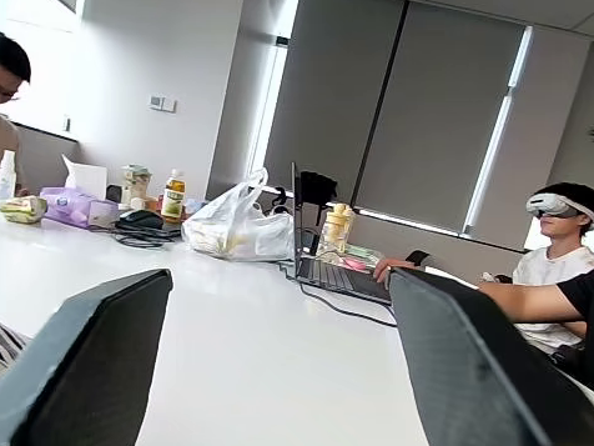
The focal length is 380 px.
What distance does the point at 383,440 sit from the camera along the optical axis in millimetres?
272

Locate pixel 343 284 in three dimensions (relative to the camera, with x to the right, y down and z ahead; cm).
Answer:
(9.9, 13.1, 80.0)

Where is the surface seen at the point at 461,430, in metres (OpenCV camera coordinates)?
(0.029, 0.036, 0.065)

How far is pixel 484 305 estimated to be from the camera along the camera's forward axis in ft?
0.23

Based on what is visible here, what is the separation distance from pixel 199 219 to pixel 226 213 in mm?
68

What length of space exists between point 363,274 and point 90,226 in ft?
2.16

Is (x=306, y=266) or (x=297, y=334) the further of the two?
(x=306, y=266)

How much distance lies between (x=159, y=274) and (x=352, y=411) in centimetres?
26.4

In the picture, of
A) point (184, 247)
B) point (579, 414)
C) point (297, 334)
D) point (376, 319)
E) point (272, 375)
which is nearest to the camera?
point (579, 414)

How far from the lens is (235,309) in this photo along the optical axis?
492 mm

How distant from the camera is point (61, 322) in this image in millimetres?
64

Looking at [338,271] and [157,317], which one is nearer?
[157,317]

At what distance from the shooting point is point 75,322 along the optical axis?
0.209 feet

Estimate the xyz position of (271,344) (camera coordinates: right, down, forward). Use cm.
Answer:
(-2.8, 13.1, 40.0)

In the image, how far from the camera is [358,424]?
284 mm

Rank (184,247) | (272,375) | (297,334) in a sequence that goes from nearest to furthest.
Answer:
1. (272,375)
2. (297,334)
3. (184,247)

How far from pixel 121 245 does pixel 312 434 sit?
580mm

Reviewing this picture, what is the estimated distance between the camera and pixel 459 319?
6.7 centimetres

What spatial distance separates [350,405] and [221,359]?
12.0 centimetres

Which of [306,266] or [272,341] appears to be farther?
[306,266]

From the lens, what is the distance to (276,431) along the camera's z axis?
247 mm

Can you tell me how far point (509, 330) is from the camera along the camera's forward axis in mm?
64

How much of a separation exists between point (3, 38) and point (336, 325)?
1394mm
